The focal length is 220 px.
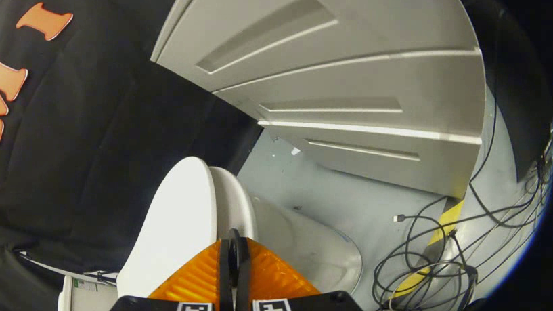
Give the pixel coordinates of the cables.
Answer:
[423,266]

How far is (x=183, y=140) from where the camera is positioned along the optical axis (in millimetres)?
1082

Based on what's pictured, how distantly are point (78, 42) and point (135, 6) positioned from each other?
33.2cm

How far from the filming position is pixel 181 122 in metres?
1.033

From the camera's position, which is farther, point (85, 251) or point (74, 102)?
point (85, 251)

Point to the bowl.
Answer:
(321, 246)

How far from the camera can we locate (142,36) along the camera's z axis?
0.719 metres

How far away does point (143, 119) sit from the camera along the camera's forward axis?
0.898 m

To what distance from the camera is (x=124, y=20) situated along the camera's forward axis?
0.616 metres

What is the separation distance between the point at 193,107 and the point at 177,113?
0.097m

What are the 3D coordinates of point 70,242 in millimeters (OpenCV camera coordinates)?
(-1195, 651, 748)

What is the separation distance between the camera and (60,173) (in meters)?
0.664

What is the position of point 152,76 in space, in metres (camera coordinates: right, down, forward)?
(-0.571, -0.433, 0.849)

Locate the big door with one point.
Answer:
[335,70]

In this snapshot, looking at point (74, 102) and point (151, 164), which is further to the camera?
point (151, 164)

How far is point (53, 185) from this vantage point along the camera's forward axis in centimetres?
64.0

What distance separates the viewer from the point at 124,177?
925 millimetres

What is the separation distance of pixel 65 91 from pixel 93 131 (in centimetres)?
27.5

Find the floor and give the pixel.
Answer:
(335, 198)

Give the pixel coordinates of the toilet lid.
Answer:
[176, 225]

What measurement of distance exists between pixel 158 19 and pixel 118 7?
0.233 m
